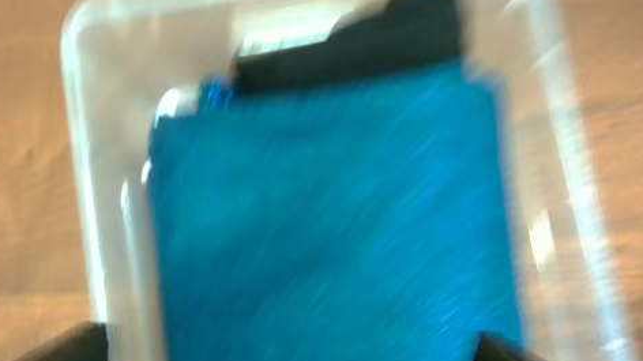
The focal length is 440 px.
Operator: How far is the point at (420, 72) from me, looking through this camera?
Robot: 10.3 inches
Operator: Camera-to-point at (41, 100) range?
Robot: 14.3 inches
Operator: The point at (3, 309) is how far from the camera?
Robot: 13.3 inches
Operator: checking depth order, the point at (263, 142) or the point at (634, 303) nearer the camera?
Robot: The point at (263, 142)
